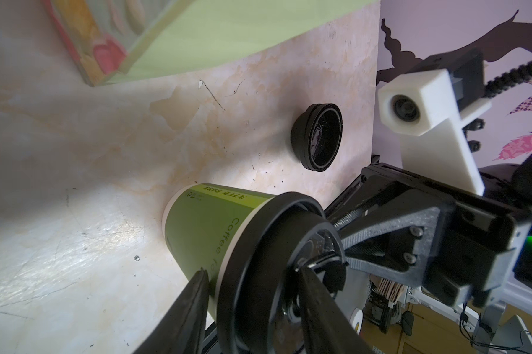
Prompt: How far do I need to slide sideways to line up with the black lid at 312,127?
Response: 8.0 centimeters right.

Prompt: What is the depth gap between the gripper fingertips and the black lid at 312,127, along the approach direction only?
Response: 18.4 centimeters.

